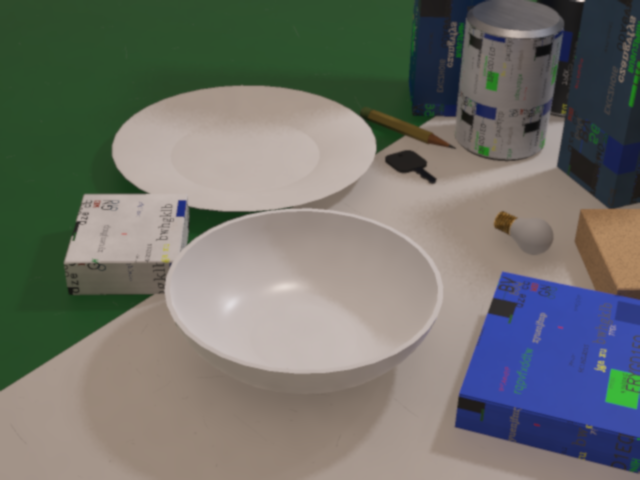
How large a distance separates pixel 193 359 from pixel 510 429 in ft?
0.620

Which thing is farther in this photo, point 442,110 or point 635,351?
point 442,110

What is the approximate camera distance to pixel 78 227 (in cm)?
67.4

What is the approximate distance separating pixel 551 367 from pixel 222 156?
341mm

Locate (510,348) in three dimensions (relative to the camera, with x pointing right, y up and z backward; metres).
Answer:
(0.109, -0.062, -0.582)

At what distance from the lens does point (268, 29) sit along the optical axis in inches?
40.78

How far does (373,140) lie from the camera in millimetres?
808

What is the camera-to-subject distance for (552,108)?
0.875m

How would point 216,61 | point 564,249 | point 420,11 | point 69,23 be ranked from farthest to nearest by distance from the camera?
point 69,23, point 216,61, point 420,11, point 564,249

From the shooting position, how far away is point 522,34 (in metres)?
0.752

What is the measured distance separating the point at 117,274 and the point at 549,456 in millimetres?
287

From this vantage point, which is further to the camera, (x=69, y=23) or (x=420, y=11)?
(x=69, y=23)

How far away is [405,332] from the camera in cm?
60.4

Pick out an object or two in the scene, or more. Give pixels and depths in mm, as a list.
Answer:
- box [126, 243]: 660 mm
- bulb [526, 232]: 690 mm

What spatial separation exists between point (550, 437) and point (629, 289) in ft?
0.427

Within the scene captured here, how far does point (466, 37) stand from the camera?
0.786 meters

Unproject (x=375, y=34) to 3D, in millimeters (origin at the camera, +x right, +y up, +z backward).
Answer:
(56, 208, -1030)

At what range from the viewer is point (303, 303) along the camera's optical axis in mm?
646
